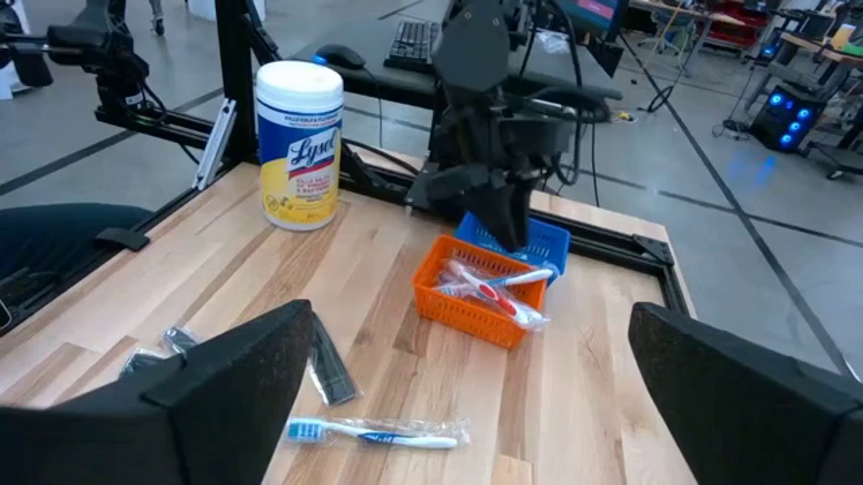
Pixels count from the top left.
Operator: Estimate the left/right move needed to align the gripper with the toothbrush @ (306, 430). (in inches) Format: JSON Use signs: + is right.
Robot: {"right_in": -4.9}
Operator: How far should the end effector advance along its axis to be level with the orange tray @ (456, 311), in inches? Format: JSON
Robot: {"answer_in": 14.2}
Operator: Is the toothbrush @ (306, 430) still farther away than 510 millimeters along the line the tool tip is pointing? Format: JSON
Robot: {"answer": false}
